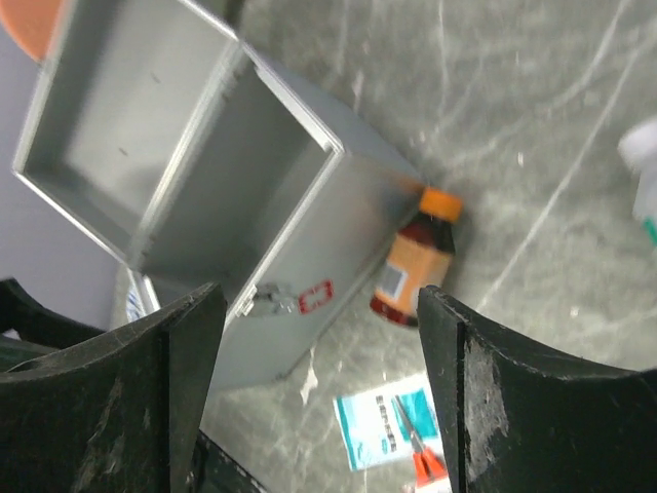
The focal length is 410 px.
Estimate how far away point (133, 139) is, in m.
0.413
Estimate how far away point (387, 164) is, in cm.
27.2
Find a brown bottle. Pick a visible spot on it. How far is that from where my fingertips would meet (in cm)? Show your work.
Where the fingertips would meet: pixel (327, 289), depth ≈ 14.9 cm
Brown bottle: pixel (421, 254), depth ≈ 28.0 cm
Forward = object depth - fingertip depth = 28.0 - 14.9 = 13.1 cm
Right of the fingertips ≈ 6.2 cm
Down from the fingertips ≈ -1.0 cm
Straight-line distance = √(forward² + right² + down²) = √(13.1² + 6.2² + (-1.0)²) = 14.5 cm
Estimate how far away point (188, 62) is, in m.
0.375
